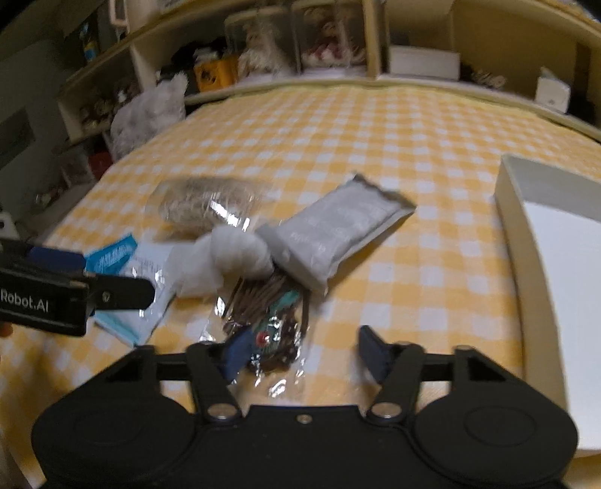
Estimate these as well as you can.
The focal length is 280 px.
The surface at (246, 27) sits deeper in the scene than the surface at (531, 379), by 42.3 cm.
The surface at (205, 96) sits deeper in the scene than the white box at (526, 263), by 48.9 cm.
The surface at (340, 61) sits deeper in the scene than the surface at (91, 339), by 35.4 cm.
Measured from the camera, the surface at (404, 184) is 27.1 cm away.
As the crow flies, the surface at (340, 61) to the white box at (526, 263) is 60.6 cm.
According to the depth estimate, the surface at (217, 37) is 64.7 cm from the camera.
